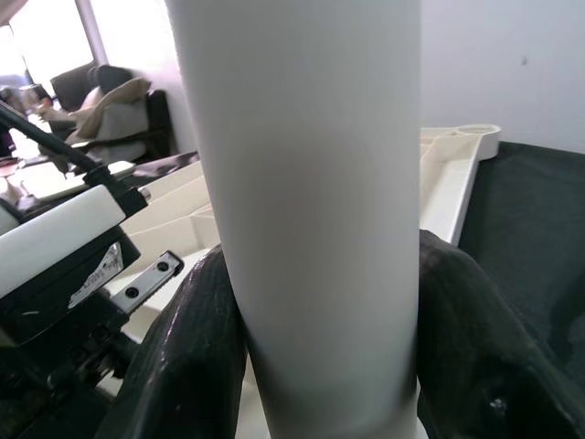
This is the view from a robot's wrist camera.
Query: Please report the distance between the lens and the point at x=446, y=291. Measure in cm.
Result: Maybe 6.4 cm.
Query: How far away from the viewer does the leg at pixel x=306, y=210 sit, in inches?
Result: 2.2 in from the camera.
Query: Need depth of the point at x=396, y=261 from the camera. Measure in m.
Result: About 0.060 m from the camera.
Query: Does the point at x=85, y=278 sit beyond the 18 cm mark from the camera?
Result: no
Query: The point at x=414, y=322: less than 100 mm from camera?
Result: yes
